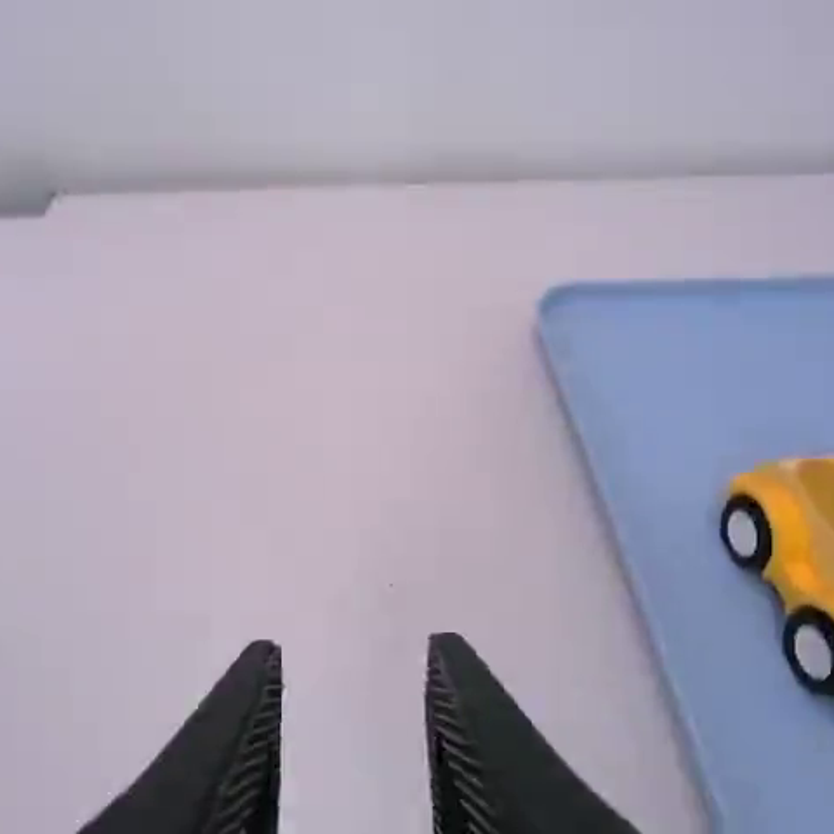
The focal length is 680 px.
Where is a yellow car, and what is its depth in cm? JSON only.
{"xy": [815, 525], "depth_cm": 23.0}
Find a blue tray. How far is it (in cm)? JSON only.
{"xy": [701, 381], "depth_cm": 33.9}
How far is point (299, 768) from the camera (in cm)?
22.0
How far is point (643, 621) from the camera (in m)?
0.254
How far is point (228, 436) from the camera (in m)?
0.327
